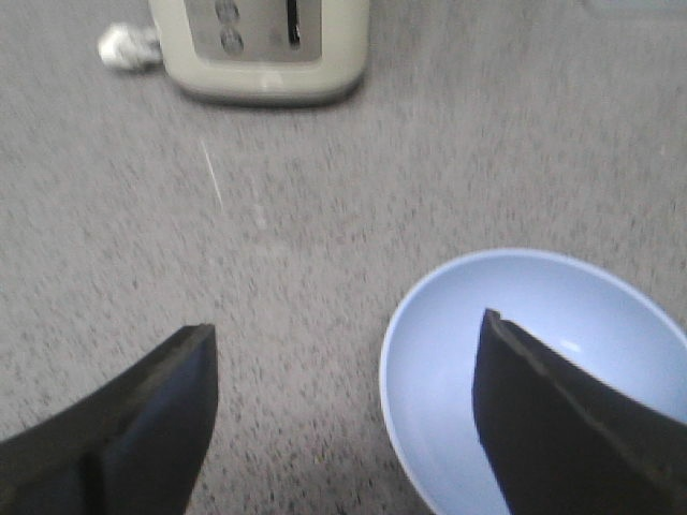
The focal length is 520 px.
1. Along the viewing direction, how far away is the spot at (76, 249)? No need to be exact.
About 31 cm
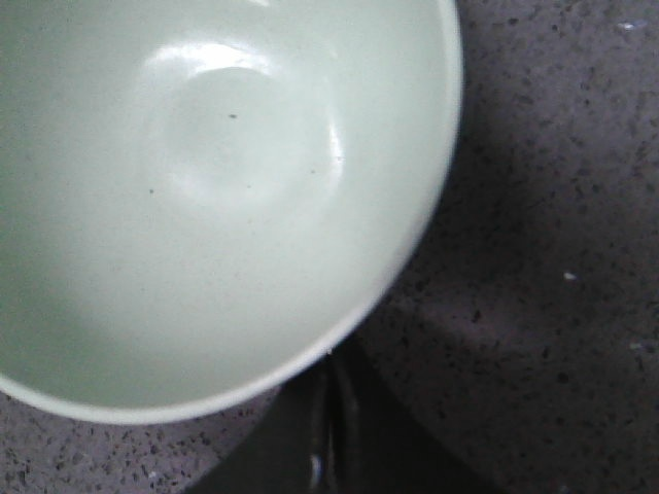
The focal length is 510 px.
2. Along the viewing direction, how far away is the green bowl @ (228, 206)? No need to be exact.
About 15 cm
